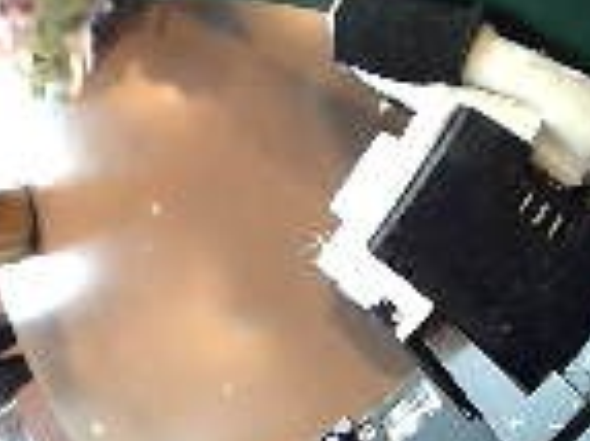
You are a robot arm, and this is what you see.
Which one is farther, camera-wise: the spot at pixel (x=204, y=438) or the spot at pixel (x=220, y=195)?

spot at pixel (x=204, y=438)

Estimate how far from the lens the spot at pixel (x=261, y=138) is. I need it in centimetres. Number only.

14.5

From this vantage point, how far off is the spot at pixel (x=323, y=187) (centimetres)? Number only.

13.6

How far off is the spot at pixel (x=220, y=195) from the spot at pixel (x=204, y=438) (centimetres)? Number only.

17.5

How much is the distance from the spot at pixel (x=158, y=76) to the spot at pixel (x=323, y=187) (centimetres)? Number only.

12.1

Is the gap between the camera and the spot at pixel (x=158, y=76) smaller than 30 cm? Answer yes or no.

Yes

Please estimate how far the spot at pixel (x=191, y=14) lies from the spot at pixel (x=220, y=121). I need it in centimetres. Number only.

7.0

